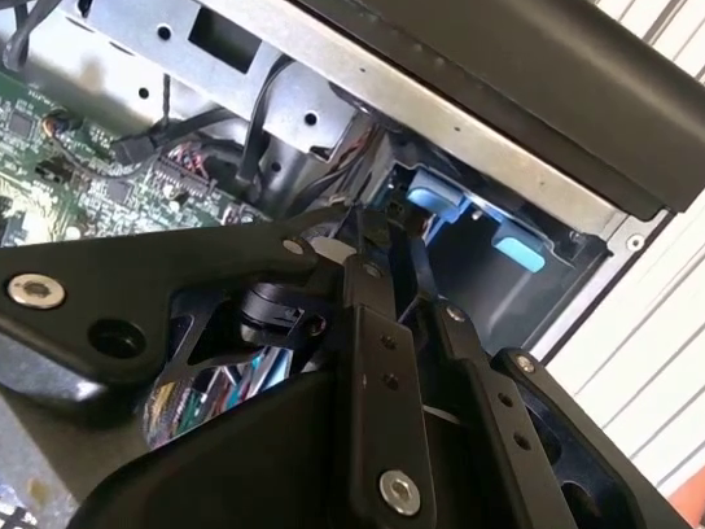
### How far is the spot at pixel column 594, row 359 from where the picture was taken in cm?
I'd estimate 36 cm.

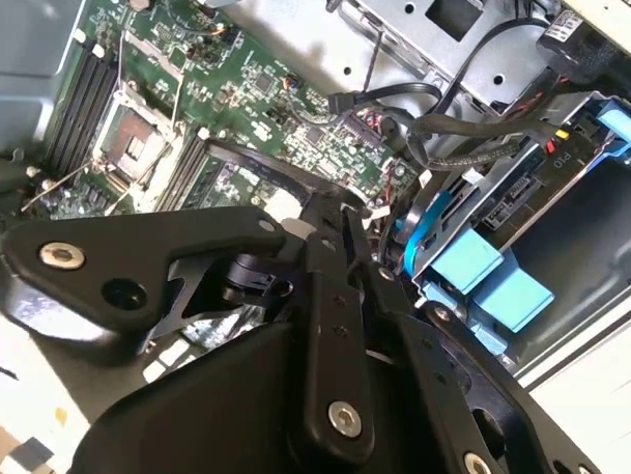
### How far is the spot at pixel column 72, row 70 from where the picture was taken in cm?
I'd estimate 38 cm.

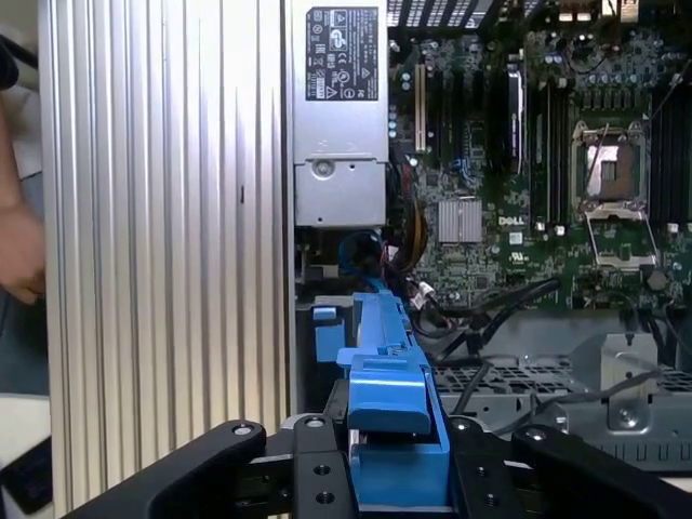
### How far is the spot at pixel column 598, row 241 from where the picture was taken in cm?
I'd estimate 44 cm.

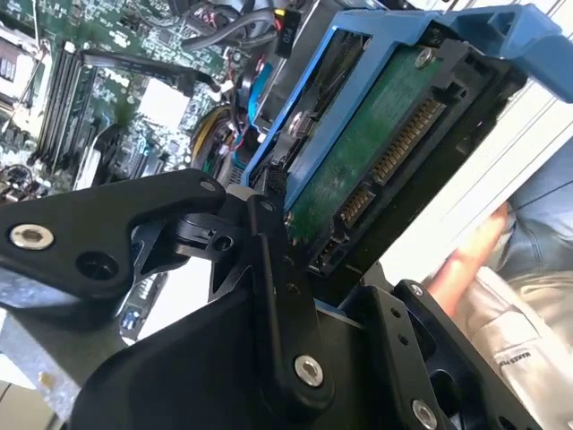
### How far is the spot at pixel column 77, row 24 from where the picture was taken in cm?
I'd estimate 35 cm.

